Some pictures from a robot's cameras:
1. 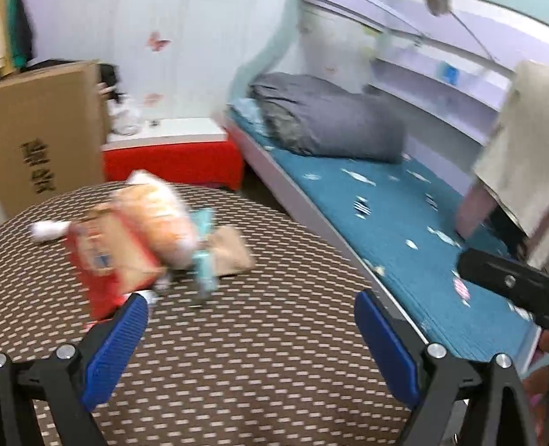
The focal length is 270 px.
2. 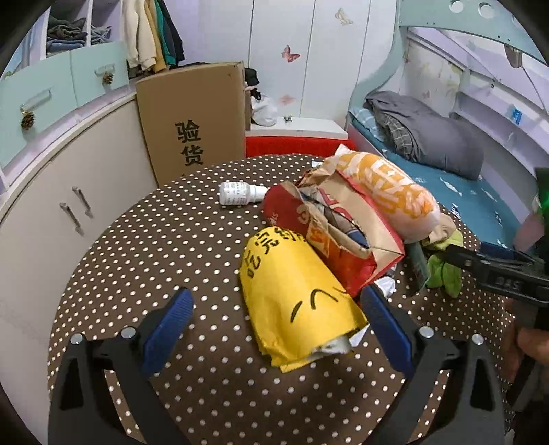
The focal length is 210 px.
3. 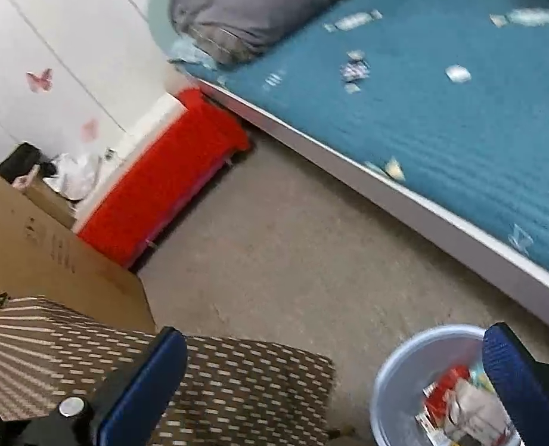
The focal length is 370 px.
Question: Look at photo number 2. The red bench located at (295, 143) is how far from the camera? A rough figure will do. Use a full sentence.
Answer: Seen from the camera, the red bench located at (295, 143) lies at a depth of 123 cm.

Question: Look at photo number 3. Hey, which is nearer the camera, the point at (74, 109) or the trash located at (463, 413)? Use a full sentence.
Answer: Depth-wise, of the point at (74, 109) and the trash located at (463, 413), the nearer is the trash located at (463, 413).

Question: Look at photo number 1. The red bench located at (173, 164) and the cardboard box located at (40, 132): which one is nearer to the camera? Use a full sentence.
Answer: When the red bench located at (173, 164) and the cardboard box located at (40, 132) are compared by distance to the camera, the closer is the cardboard box.

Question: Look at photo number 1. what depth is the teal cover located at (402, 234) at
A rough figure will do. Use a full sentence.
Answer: The teal cover located at (402, 234) sits 94 cm from the camera.

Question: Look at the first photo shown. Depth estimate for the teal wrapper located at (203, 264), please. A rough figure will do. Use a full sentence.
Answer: The z-distance from the camera to the teal wrapper located at (203, 264) is 26 cm.

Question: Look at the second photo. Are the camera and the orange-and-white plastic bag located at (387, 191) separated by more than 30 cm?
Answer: No

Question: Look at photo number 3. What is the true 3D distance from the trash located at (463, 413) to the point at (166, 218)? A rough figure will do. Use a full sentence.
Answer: Going straight from the trash located at (463, 413) to the point at (166, 218) covers 132 cm.

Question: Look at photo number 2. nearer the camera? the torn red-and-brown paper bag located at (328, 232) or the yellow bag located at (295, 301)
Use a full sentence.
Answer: Between the yellow bag located at (295, 301) and the torn red-and-brown paper bag located at (328, 232), the nearer to the camera turns out to be the yellow bag.

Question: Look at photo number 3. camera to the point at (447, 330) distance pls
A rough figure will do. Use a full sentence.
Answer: The range from the camera to the point at (447, 330) is 50 cm.

